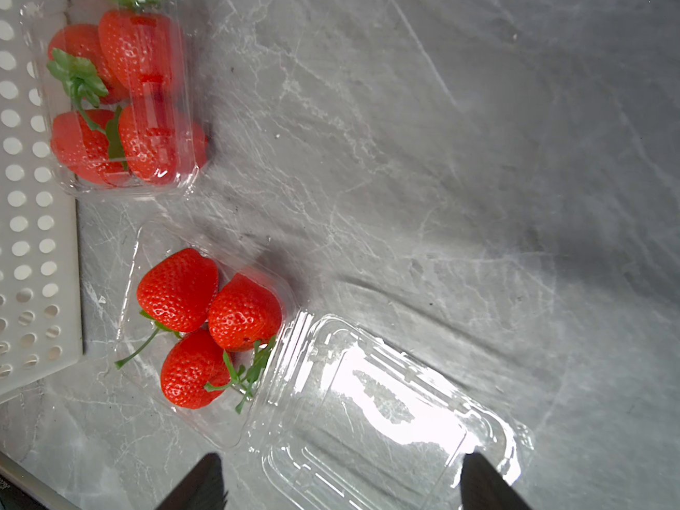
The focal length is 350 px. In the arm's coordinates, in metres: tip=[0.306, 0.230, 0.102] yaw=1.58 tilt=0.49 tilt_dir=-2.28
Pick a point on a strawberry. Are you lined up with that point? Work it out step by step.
Strawberry: pixel (244, 314)
Where the gripper would land: (410, 354)
Offset right in the image ~ -0.077 m
Offset up in the image ~ 0.020 m
Image right, in the arm's axes = (cos(yaw), sin(yaw)) = (cos(1.58), sin(1.58)) = (-0.009, 1.000)
Image up, in the arm's axes = (-sin(yaw), cos(yaw)) = (-1.000, -0.009)
Move = offset right * image right + offset up * image up = -0.077 * (-0.009, 1.000) + 0.020 * (-1.000, -0.009) = (-0.019, -0.077) m
New position = tip + move = (0.306, 0.230) + (-0.019, -0.077) = (0.287, 0.153) m
Distance to move = sqrt((-0.019)**2 + (-0.077)**2) = 0.079 m
Lined up (within 0.02 m)? 0.079 >= 0.02, so no
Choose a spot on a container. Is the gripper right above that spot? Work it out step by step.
Container: pixel (109, 27)
Where the gripper would land: (410, 354)
Offset right in the image ~ -0.138 m
Offset up in the image ~ 0.146 m
Image right, in the arm's axes = (cos(yaw), sin(yaw)) = (cos(1.58), sin(1.58)) = (-0.009, 1.000)
Image up, in the arm's axes = (-sin(yaw), cos(yaw)) = (-1.000, -0.009)
Move = offset right * image right + offset up * image up = -0.138 * (-0.009, 1.000) + 0.146 * (-1.000, -0.009) = (-0.145, -0.139) m
New position = tip + move = (0.306, 0.230) + (-0.145, -0.139) = (0.161, 0.091) m
Distance to move = sqrt((-0.145)**2 + (-0.139)**2) = 0.201 m
Lined up (within 0.02 m)? 0.201 >= 0.02, so no
